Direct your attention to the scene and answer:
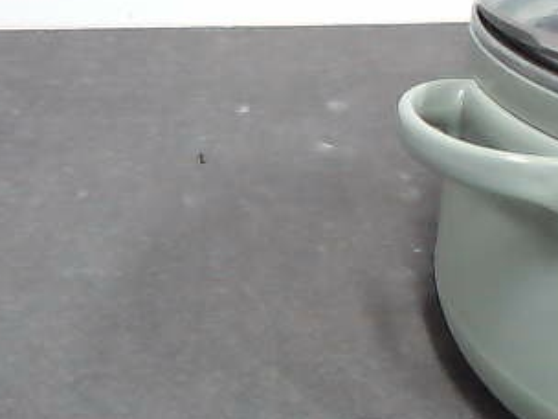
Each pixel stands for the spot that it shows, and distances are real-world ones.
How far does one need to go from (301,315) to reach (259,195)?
122 mm

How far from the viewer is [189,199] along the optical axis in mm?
473

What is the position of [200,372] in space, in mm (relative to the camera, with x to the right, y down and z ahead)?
(-31, 65, 335)

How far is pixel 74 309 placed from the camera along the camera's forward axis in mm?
378

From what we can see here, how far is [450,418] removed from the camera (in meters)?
0.304

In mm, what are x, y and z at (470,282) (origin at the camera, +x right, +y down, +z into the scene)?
(66, 25, 281)

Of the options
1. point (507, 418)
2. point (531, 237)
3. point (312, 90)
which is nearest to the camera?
point (531, 237)

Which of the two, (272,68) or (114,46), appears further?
(114,46)

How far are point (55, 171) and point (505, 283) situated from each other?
0.324 meters

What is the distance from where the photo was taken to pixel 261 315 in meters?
0.369

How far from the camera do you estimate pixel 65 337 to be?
36.0 cm

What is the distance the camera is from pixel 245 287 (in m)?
0.390

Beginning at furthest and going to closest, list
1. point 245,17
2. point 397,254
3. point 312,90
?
point 245,17 > point 312,90 > point 397,254

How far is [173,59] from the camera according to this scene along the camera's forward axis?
2.291ft

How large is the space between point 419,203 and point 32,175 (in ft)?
0.737

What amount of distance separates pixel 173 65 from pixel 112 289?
33.2cm

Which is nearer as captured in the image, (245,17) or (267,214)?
(267,214)

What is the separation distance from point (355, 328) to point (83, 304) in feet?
0.401

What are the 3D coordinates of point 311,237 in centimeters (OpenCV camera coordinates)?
(1.6, 1.5, 43.0)

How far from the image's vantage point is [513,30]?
0.815ft

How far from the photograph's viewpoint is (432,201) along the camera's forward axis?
46.1 centimetres

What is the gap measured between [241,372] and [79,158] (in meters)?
0.238
